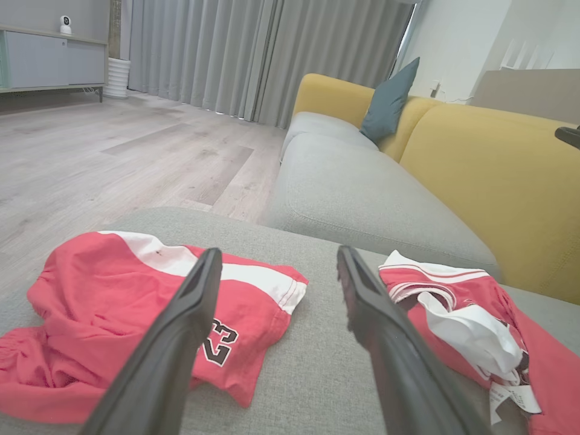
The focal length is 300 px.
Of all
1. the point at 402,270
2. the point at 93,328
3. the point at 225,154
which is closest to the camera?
the point at 93,328

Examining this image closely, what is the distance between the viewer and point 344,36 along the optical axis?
335.7 centimetres

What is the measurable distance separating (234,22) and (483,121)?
3209 millimetres

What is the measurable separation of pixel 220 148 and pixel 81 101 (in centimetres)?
142.4

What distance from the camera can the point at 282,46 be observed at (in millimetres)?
3419

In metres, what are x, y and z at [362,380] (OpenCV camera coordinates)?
(0.063, 0.142, 0.252)

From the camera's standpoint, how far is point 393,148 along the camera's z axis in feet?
5.826

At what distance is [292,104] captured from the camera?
11.992ft

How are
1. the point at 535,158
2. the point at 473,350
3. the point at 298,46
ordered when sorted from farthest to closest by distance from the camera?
the point at 298,46, the point at 535,158, the point at 473,350

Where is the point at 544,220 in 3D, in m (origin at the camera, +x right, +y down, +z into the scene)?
(0.579, 0.008, 0.677)

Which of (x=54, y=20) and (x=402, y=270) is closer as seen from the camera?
(x=402, y=270)

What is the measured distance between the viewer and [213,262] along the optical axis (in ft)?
0.311

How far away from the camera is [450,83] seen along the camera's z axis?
2005mm

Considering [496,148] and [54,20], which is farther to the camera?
[54,20]

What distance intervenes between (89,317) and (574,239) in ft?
2.775

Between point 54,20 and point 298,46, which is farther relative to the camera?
point 298,46

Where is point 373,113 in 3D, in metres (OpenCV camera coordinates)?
(0.541, -0.672, 1.964)

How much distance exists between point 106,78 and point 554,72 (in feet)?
10.403

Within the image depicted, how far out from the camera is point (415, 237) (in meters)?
0.683

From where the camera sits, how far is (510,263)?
0.728 meters

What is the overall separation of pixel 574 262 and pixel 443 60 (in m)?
2.063

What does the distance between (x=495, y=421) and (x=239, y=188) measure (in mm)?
1478

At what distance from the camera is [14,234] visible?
843mm
